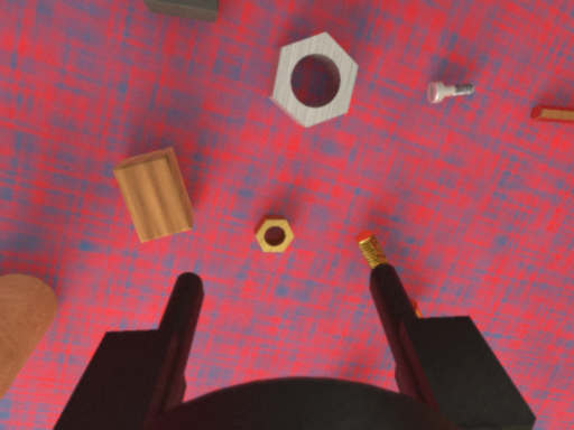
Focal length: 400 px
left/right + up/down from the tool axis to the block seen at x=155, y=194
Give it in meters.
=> 0.060 left, 0.019 up
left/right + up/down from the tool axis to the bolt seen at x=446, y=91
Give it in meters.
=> 0.090 right, 0.057 up
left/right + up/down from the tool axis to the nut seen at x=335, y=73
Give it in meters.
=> 0.026 right, 0.069 up
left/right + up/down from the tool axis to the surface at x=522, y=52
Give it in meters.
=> 0.138 right, 0.076 up
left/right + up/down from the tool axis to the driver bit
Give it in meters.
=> 0.160 right, 0.043 up
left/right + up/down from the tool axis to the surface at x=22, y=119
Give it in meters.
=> 0.125 left, 0.050 up
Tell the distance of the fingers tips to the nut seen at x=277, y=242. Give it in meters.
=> 0.076
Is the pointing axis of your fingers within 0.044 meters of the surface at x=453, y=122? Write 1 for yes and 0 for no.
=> 0
